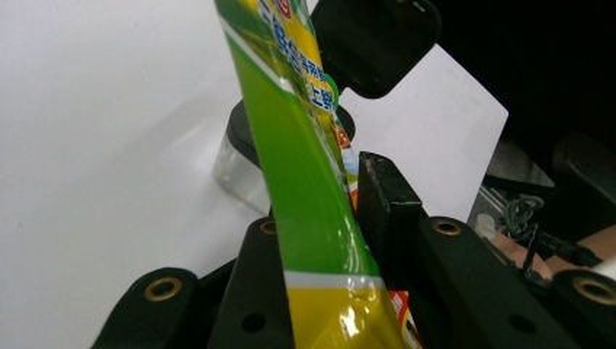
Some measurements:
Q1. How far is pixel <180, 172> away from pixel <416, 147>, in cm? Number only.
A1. 25.1

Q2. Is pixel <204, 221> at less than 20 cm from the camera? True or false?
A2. false

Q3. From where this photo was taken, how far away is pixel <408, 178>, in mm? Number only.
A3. 339

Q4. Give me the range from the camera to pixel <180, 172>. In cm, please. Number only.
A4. 24.9

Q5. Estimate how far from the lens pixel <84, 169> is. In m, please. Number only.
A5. 0.223

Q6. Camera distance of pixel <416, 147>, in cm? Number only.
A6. 35.9

